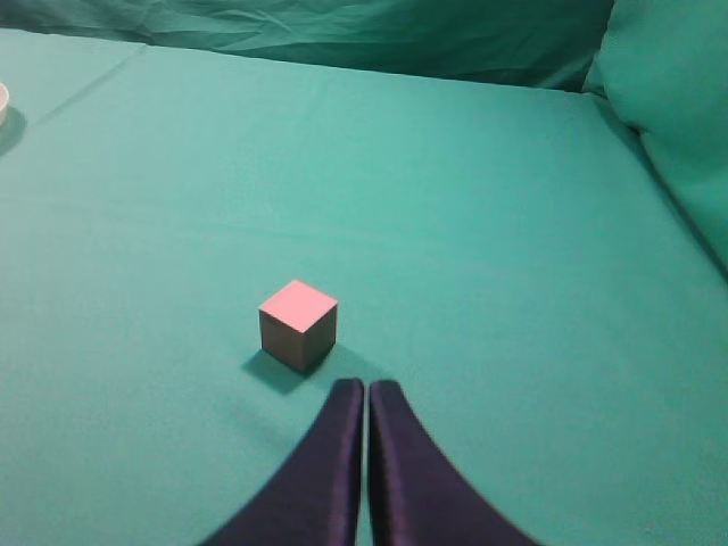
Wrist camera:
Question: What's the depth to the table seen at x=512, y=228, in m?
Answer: 0.384m

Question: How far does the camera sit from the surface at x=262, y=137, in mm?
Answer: 458mm

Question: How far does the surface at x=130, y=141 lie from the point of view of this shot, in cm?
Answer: 44.3cm

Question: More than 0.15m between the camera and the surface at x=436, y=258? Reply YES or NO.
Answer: YES

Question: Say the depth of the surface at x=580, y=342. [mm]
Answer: 310mm

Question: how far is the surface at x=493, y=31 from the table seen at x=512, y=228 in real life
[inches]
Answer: 11.1in

